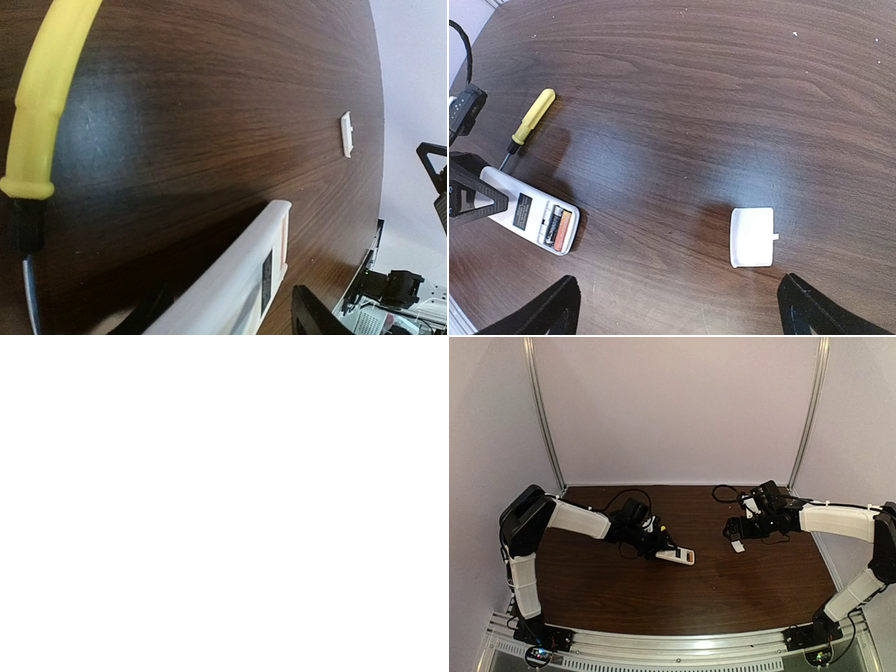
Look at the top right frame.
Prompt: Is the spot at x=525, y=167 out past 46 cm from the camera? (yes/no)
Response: No

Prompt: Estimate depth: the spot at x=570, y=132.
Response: About 25.2 cm from the camera.

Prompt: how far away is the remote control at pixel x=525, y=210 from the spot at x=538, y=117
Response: Best guess: 12.4 cm.

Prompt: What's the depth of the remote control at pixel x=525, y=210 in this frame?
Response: The camera is 20.4 cm from the remote control at pixel x=525, y=210.

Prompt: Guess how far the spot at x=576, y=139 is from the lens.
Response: Estimated at 24.8 cm.

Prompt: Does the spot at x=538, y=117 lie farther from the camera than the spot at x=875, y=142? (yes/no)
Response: Yes

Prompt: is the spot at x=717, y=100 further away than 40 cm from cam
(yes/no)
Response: No

